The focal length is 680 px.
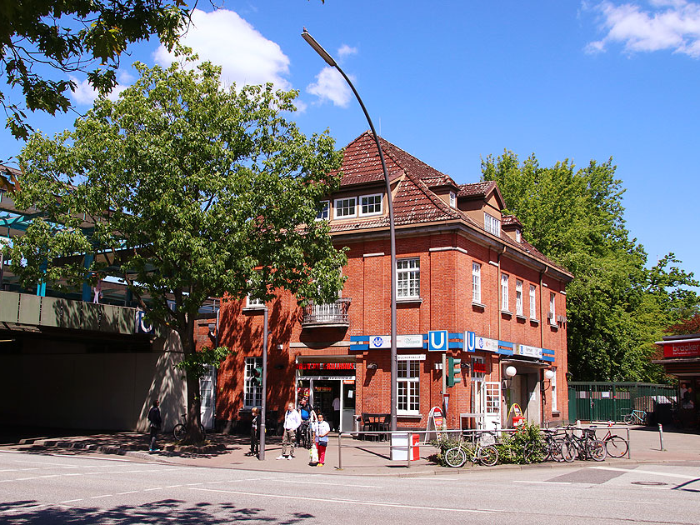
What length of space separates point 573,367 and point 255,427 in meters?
29.3

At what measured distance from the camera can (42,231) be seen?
20.2 metres

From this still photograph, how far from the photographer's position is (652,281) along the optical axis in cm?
4820

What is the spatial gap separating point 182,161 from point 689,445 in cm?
2079

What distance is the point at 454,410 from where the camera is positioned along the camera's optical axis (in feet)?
78.1

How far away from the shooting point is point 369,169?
28.4 metres

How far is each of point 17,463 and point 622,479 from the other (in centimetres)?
1531

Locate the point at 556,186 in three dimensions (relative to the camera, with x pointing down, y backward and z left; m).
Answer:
(-4.81, -42.78, -12.99)

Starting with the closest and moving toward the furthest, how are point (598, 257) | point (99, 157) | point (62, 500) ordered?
point (62, 500)
point (99, 157)
point (598, 257)

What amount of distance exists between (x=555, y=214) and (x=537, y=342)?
12.7m

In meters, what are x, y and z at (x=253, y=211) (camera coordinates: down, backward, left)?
(-1.56, -20.47, 2.93)

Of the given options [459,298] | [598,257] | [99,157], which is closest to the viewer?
[99,157]

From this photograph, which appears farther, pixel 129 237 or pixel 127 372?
pixel 127 372

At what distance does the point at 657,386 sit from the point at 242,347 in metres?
27.6

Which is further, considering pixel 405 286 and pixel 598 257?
pixel 598 257

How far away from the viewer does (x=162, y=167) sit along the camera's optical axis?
19.6m

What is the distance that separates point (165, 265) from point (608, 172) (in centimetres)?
3700

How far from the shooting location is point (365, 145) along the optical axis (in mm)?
29983

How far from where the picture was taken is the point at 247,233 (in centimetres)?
2106

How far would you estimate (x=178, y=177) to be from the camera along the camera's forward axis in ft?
65.3

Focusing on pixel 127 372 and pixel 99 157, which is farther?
pixel 127 372

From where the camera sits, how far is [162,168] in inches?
774

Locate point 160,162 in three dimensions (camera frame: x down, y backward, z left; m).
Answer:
(-2.92, -19.52, 5.51)
